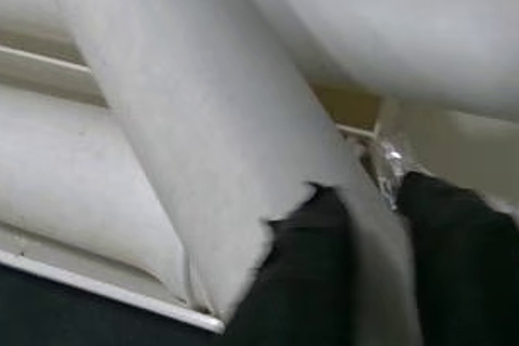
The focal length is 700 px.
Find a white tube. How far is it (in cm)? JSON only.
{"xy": [217, 112], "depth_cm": 12.3}
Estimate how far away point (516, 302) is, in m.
0.069
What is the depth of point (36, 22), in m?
0.169
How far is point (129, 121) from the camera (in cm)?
13.5
